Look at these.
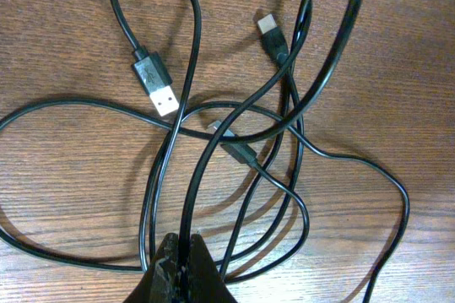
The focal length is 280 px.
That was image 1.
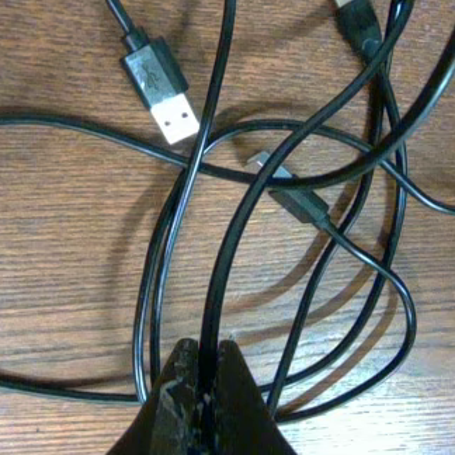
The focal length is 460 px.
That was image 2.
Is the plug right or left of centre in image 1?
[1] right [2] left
[2]
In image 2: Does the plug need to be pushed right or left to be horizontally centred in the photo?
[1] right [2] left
[1]
